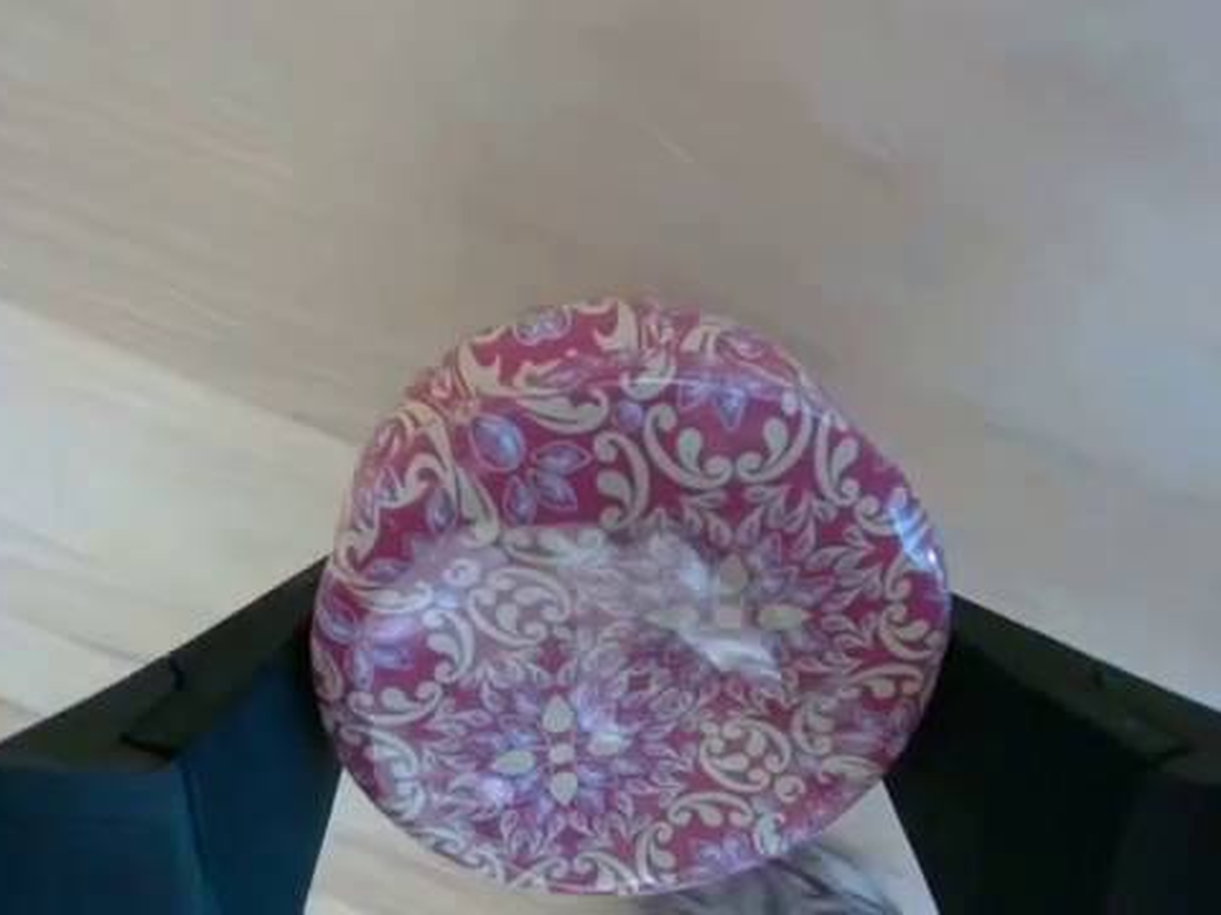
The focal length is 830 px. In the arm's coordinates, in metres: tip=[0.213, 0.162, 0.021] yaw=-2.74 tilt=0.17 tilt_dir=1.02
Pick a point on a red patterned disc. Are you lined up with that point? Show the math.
Red patterned disc: at (627, 598)
Where the gripper would land: (612, 591)
Error right in the picture ≈ 0.002 m
Error up in the picture ≈ 0.019 m
Picture right, in the arm's axes = (cos(yaw), sin(yaw)) = (cos(-2.74), sin(-2.74)) = (-0.920, -0.391)
Picture up, in the arm's axes = (-sin(yaw), cos(yaw)) = (0.391, -0.920)
Move = error right * picture right + error up * picture up = 0.002 * (-0.920, -0.391) + 0.019 * (0.391, -0.920) = (0.006, -0.018) m
New position = tip + move = (0.213, 0.162) + (0.006, -0.018) = (0.219, 0.144) m
Length of the move = sqrt(0.006^2 + (-0.018)^2) = 0.019 m
Lined up (within 0.02 m)? 0.019 < 0.02, so yes
